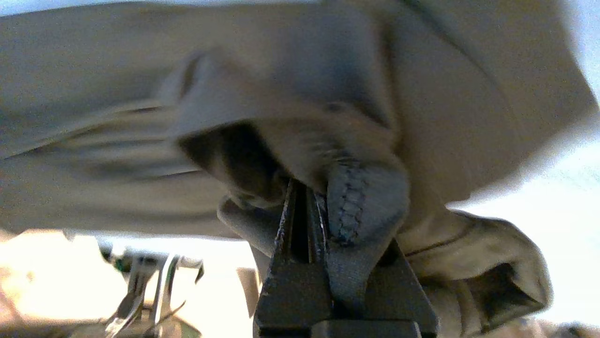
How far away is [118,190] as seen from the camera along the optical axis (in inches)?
12.08

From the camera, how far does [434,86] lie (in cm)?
20.1

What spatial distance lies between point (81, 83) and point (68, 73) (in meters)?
0.012

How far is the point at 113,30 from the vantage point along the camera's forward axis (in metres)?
0.225

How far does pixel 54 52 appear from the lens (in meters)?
0.238

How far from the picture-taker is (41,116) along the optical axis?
0.264 meters

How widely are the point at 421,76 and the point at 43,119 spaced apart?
31.3cm

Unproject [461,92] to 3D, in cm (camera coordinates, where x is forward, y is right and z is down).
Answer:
(20.4, 11.0, -5.4)

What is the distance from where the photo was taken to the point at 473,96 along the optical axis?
20.5 cm

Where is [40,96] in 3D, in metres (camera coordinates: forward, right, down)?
(0.255, -0.220, -0.064)

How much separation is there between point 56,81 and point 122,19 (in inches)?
3.42

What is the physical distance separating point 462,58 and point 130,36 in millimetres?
237

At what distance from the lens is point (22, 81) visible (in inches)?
9.80

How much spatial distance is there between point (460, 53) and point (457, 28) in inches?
0.64

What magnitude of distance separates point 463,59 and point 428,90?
2.9cm

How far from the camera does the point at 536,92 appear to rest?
0.202 meters

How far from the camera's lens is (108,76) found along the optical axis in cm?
24.2

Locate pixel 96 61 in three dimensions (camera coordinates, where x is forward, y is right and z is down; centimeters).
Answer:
(23.9, -16.1, -8.7)
